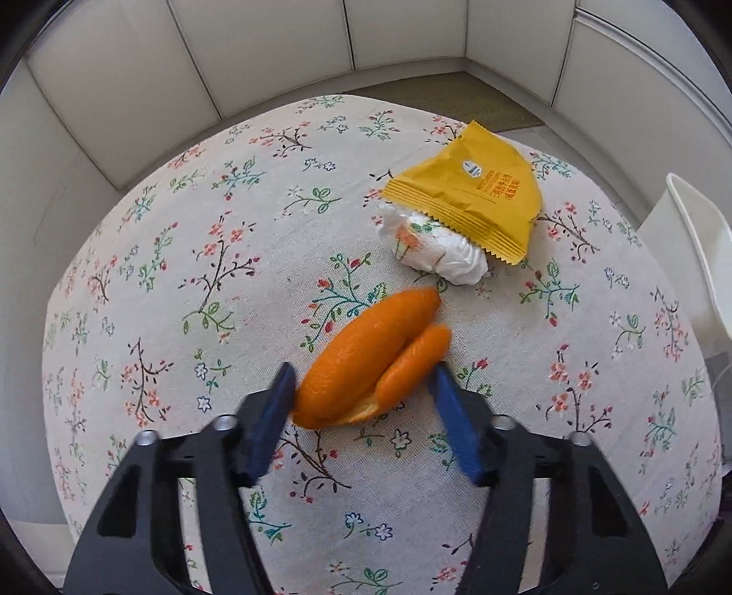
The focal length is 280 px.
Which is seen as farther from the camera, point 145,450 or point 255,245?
point 255,245

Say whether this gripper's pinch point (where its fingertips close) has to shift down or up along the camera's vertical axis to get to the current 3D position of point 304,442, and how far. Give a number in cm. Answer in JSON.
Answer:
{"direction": "down", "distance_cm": 3.2}

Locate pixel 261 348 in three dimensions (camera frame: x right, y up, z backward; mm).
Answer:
(-53, -25, -135)

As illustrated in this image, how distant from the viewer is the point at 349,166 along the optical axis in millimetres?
179

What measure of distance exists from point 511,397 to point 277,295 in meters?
0.128

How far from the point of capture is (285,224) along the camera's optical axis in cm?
16.1

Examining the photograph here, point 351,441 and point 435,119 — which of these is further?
point 435,119

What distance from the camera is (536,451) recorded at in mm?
65

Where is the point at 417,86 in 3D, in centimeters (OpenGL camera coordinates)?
(15.9, 65.7, -68.3)

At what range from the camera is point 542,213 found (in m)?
0.152

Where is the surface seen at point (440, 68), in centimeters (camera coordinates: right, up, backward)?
(25.6, 78.4, -69.9)

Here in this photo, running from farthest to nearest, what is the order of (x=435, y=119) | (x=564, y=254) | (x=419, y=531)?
(x=435, y=119)
(x=564, y=254)
(x=419, y=531)

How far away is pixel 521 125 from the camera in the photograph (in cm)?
58.2

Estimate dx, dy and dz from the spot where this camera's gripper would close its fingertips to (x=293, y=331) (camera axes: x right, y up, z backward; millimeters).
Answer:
(-36, 19, -7)

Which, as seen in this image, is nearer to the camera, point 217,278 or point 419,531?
point 419,531

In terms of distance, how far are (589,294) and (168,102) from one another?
0.880 metres

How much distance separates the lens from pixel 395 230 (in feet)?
0.429

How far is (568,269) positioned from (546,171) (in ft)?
0.314

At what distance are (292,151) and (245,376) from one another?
0.163 metres

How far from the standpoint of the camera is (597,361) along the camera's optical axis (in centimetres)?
11.2

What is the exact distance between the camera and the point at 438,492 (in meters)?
0.101

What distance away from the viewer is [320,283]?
145 millimetres

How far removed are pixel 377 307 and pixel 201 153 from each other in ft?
0.739

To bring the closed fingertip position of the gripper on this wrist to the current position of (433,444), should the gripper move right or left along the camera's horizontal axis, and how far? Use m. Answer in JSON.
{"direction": "right", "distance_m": 0.030}

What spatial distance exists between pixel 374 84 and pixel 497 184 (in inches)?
32.22

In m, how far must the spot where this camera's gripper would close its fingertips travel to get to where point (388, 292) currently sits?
0.041

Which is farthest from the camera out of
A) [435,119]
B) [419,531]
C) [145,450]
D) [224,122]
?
[224,122]
